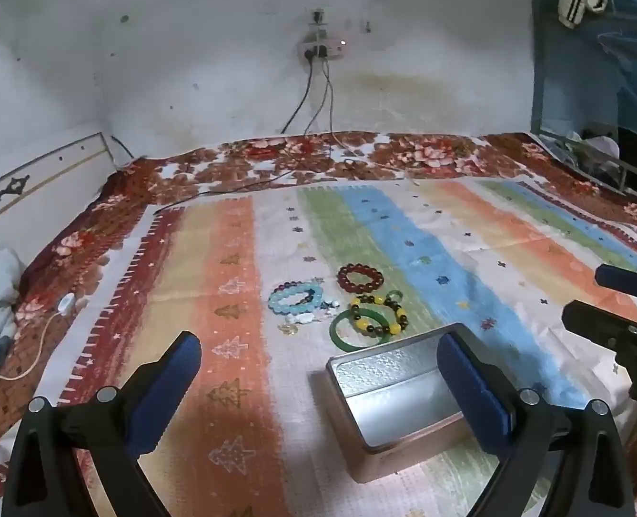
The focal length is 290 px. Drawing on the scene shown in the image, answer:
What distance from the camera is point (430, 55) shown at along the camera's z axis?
98.6 centimetres

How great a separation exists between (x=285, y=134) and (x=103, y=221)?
0.78 metres

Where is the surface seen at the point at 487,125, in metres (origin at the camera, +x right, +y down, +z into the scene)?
(0.847, -0.663, 1.177)

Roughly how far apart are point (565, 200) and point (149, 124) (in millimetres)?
1676

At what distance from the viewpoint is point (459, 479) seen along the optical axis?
0.18m

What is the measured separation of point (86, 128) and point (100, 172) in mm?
206

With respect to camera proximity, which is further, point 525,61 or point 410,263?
point 525,61

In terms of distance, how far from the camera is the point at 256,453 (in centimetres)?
20.6

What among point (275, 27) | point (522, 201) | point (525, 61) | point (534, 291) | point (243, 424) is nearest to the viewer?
point (243, 424)

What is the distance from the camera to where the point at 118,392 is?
2.54 inches

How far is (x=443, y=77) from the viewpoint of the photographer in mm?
1044

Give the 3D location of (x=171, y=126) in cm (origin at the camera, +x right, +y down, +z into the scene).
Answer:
(-61.3, -54.7, 102.2)

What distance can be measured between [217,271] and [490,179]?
3.210 feet

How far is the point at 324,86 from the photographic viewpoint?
103.3 cm

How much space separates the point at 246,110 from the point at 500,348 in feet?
3.77

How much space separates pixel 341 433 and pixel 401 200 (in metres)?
0.62

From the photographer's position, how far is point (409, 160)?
1.01 meters

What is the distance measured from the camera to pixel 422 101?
1.10 m

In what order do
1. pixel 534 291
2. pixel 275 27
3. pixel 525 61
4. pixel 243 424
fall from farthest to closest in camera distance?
pixel 525 61 → pixel 275 27 → pixel 534 291 → pixel 243 424

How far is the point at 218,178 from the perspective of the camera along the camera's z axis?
884mm

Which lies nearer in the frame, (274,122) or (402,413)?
(402,413)

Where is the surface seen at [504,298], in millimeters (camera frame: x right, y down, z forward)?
(280, 61, 375)

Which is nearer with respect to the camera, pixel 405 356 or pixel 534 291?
pixel 405 356
